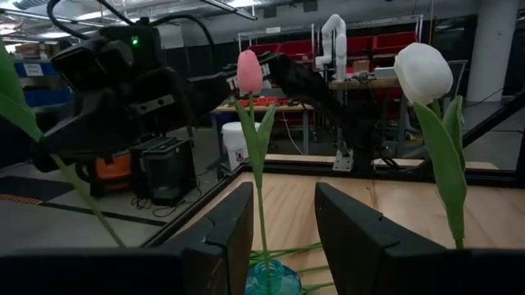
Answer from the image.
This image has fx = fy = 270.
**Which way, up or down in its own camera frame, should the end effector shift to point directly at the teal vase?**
To line up on the teal vase, the camera view shows the gripper should go down.

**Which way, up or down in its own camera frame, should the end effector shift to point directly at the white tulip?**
To line up on the white tulip, the camera view shows the gripper should go up.

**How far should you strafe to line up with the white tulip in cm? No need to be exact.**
The side-to-side move that centers the gripper on the white tulip is 10 cm right.

